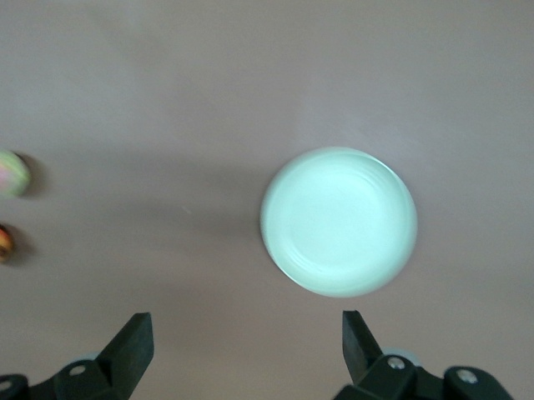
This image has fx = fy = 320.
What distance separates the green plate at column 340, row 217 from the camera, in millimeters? The camera is 503 millimeters from the green plate at column 340, row 217.
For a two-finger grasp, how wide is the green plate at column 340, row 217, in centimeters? 24.5 centimeters or so.
